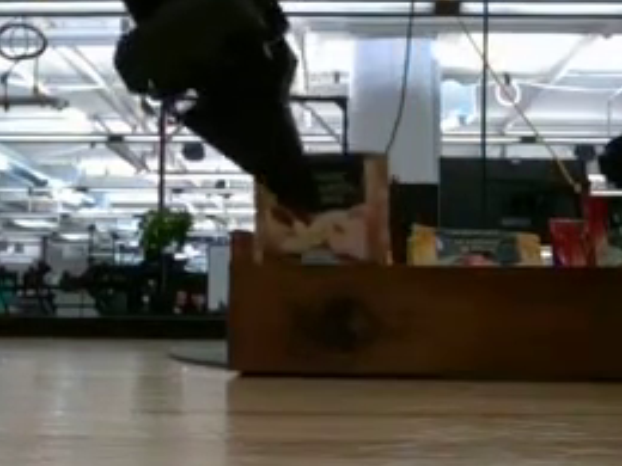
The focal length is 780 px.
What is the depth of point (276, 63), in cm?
34.5
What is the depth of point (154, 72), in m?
0.283
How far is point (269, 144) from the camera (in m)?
0.362
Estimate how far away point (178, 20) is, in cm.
28.0
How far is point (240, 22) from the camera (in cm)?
27.9
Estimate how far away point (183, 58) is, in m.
0.282
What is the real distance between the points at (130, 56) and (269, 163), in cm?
9.9
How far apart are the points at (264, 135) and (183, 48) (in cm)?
8.6
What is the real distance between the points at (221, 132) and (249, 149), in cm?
1.5
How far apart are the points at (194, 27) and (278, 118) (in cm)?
8.5
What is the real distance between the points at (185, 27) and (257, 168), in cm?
9.8
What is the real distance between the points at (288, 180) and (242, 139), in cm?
2.9
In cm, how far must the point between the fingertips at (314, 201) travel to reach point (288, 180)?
1.8
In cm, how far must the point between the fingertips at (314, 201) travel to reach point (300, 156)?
2.5
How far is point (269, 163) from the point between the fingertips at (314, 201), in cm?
3.0
